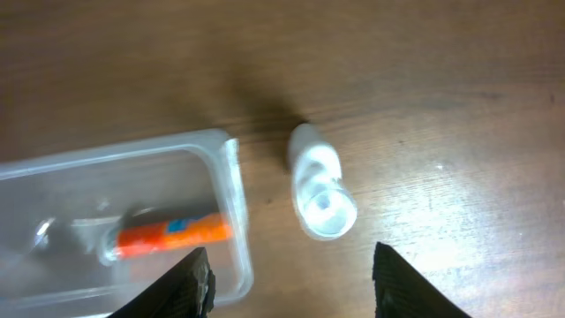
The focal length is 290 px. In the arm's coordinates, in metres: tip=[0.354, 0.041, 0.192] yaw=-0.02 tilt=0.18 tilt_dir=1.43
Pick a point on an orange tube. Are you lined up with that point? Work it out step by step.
Orange tube: at (185, 232)
Where the gripper would land: (277, 143)
Offset right in the image ≈ -0.087 m
Offset up in the image ≈ -0.081 m
Image right, in the arm's axes = (cos(yaw), sin(yaw)) = (cos(-0.02), sin(-0.02)) = (1.000, -0.020)
Image up, in the arm's axes = (-sin(yaw), cos(yaw)) = (0.020, 1.000)
Move = offset right * image right + offset up * image up = -0.087 * (1.000, -0.020) + (-0.081) * (0.020, 1.000) = (-0.089, -0.079) m
New position = tip + move = (0.354, 0.041) + (-0.089, -0.079) = (0.265, -0.038) m
Length of the move = sqrt((-0.089)^2 + (-0.079)^2) = 0.119 m
Lined up (within 0.02 m)? 0.119 >= 0.02, so no
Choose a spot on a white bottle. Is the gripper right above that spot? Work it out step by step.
White bottle: at (324, 202)
Where the gripper would land: (277, 143)
Offset right in the image ≈ 0.029 m
Offset up in the image ≈ -0.014 m
Image right, in the arm's axes = (cos(yaw), sin(yaw)) = (cos(-0.02), sin(-0.02)) = (1.000, -0.020)
Image up, in the arm's axes = (-sin(yaw), cos(yaw)) = (0.020, 1.000)
Move = offset right * image right + offset up * image up = 0.029 * (1.000, -0.020) + (-0.014) * (0.020, 1.000) = (0.029, -0.015) m
New position = tip + move = (0.354, 0.041) + (0.029, -0.015) = (0.383, 0.026) m
Length of the move = sqrt(0.029^2 + (-0.015)^2) = 0.033 m
Lined up (within 0.02 m)? 0.033 >= 0.02, so no
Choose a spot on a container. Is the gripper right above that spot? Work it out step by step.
Container: at (160, 179)
Where the gripper would land: (277, 143)
Offset right in the image ≈ -0.120 m
Offset up in the image ≈ -0.037 m
Image right, in the arm's axes = (cos(yaw), sin(yaw)) = (cos(-0.02), sin(-0.02)) = (1.000, -0.020)
Image up, in the arm's axes = (-sin(yaw), cos(yaw)) = (0.020, 1.000)
Move = offset right * image right + offset up * image up = -0.120 * (1.000, -0.020) + (-0.037) * (0.020, 1.000) = (-0.121, -0.035) m
New position = tip + move = (0.354, 0.041) + (-0.121, -0.035) = (0.233, 0.006) m
Length of the move = sqrt((-0.121)^2 + (-0.035)^2) = 0.126 m
Lined up (within 0.02 m)? 0.126 >= 0.02, so no
